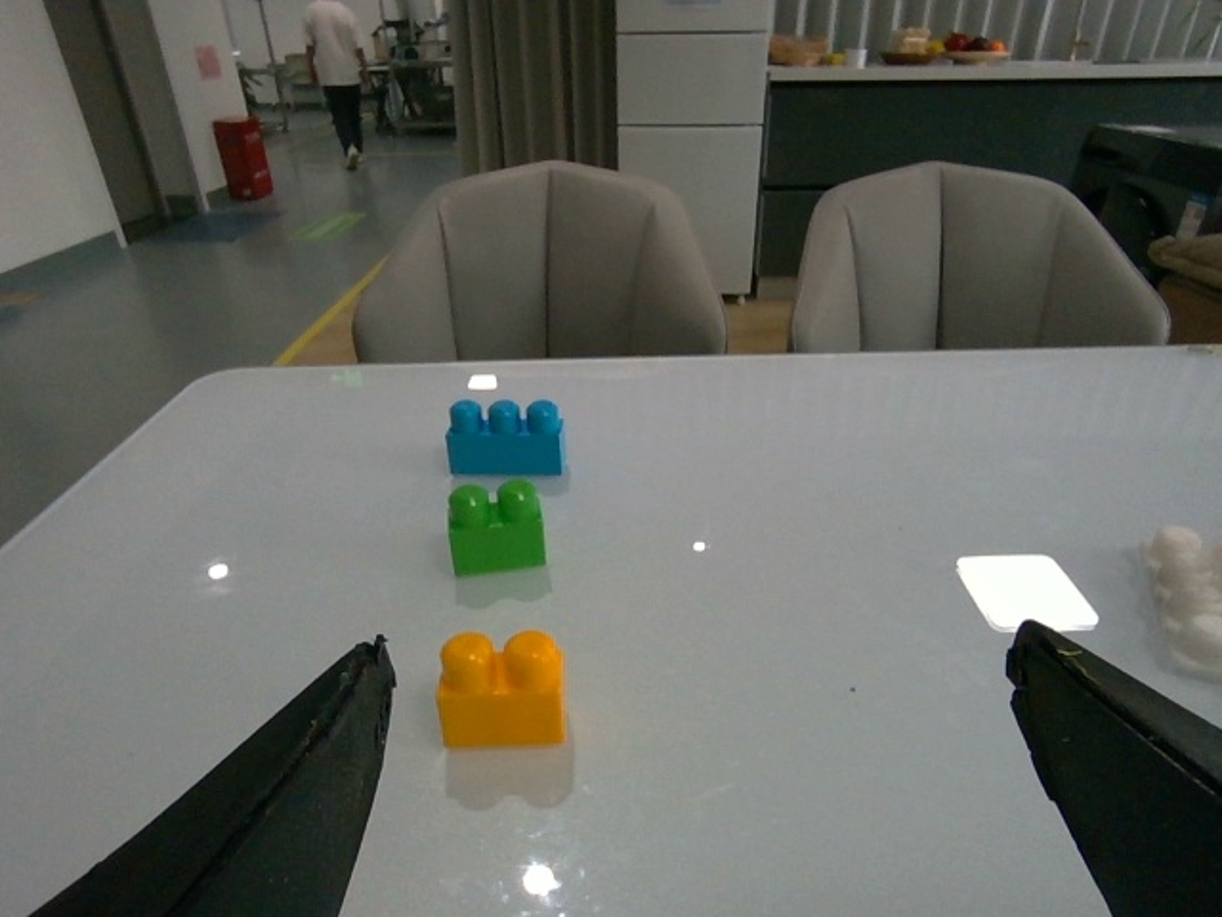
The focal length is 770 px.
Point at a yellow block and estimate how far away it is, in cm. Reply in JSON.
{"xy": [501, 690], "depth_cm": 37.8}
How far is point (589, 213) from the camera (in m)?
1.008
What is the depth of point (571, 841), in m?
0.355
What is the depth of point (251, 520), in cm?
59.9
